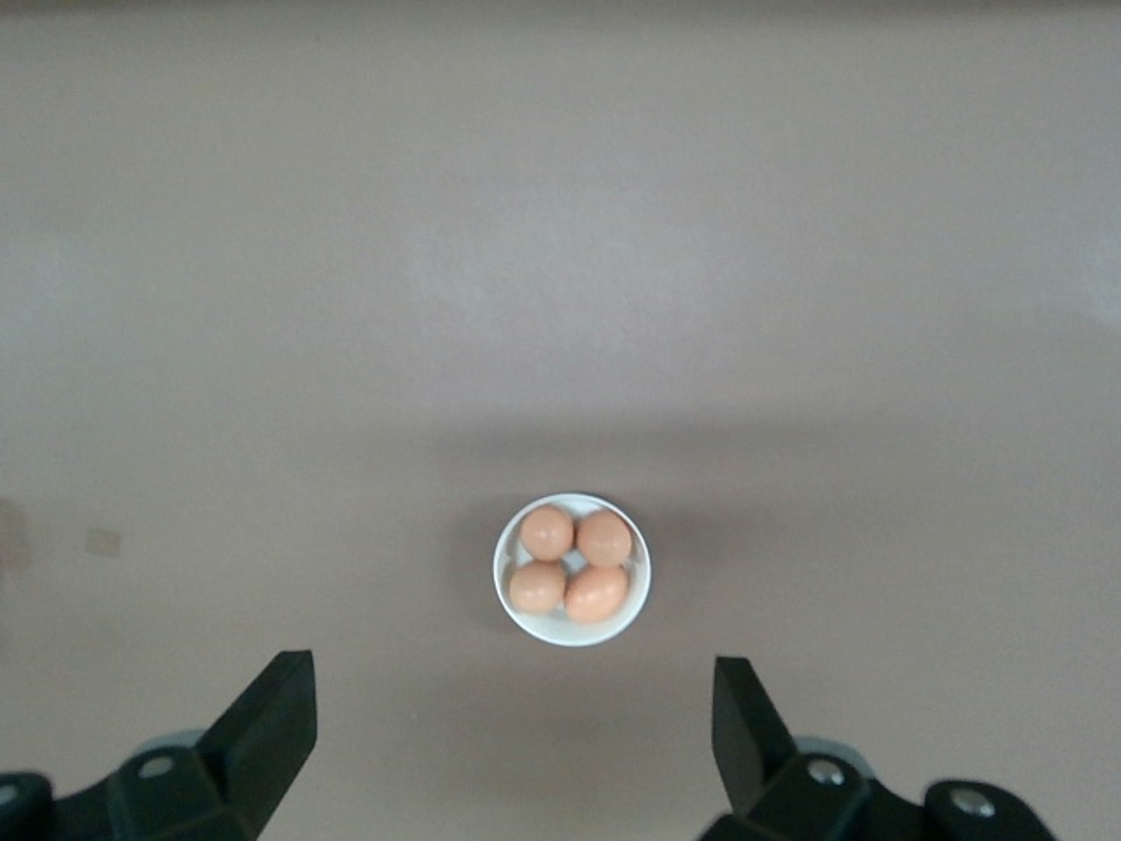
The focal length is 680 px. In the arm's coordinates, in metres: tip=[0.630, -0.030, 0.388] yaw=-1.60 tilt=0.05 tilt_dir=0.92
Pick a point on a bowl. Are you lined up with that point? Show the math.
Bowl: at (554, 626)
Going straight down, the gripper lands at: (565, 453)
Offset right in the picture ~ -0.009 m
Offset up in the picture ~ -0.130 m
Picture right, in the arm's axes = (cos(yaw), sin(yaw)) = (cos(-1.60), sin(-1.60)) = (-0.029, -1.000)
Picture up, in the arm's axes = (-sin(yaw), cos(yaw)) = (1.000, -0.029)
Move = offset right * picture right + offset up * picture up = -0.009 * (-0.029, -1.000) + (-0.130) * (1.000, -0.029) = (-0.130, 0.013) m
Target = tip + move = (0.630, -0.030) + (-0.130, 0.013) = (0.500, -0.017) m
Distance to move = sqrt((-0.130)**2 + 0.013**2) = 0.131 m
Lined up (within 0.02 m)? 0.131 >= 0.02, so no
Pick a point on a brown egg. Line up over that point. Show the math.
Brown egg: at (598, 587)
Going straight down, the gripper lands at: (565, 453)
Offset right in the picture ~ 0.025 m
Offset up in the picture ~ -0.097 m
Picture right, in the arm's axes = (cos(yaw), sin(yaw)) = (cos(-1.60), sin(-1.60)) = (-0.029, -1.000)
Picture up, in the arm's axes = (-sin(yaw), cos(yaw)) = (1.000, -0.029)
Move = offset right * picture right + offset up * picture up = 0.025 * (-0.029, -1.000) + (-0.097) * (1.000, -0.029) = (-0.098, -0.022) m
Target = tip + move = (0.630, -0.030) + (-0.098, -0.022) = (0.532, -0.052) m
Distance to move = sqrt((-0.098)**2 + (-0.022)**2) = 0.100 m
Lined up already (within 0.02 m)? 0.100 >= 0.02, so no
